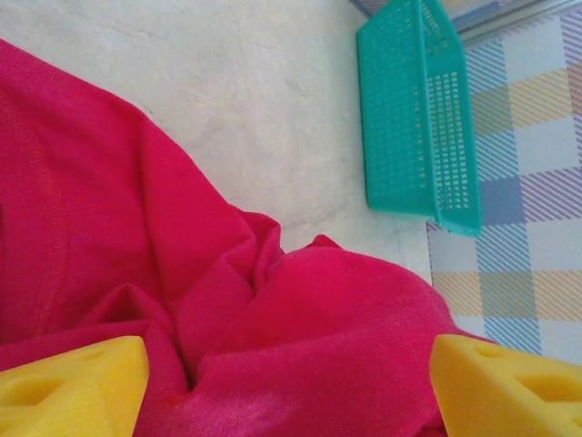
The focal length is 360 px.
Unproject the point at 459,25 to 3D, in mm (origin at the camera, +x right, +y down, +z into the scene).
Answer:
(335, -375, 680)

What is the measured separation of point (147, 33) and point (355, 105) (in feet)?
1.07

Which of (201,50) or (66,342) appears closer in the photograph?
(66,342)

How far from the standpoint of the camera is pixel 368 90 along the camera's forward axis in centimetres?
50.9

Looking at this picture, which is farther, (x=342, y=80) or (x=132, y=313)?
(x=342, y=80)

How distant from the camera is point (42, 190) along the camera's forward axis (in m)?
0.18

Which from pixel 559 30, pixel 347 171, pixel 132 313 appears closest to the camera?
pixel 132 313

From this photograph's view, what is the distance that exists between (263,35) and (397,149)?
0.22 meters

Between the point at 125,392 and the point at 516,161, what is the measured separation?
0.76 meters

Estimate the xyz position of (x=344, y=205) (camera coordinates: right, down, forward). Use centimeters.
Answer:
(7.4, -1.8, 45.5)

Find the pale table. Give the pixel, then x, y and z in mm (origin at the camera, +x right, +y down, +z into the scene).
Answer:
[254, 92], at (-30, -122, 342)

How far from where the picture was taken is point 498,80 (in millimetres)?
680

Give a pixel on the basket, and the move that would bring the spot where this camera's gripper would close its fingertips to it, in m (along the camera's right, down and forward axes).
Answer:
(409, 110), offset (0.155, -0.173, 0.356)

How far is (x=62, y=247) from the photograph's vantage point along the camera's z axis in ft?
0.61

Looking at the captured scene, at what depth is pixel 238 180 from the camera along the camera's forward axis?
0.31 metres

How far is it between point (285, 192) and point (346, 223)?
12.6cm

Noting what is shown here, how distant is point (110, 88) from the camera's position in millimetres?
231

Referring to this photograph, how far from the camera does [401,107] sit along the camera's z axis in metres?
0.46

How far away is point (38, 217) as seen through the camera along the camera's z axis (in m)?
0.18
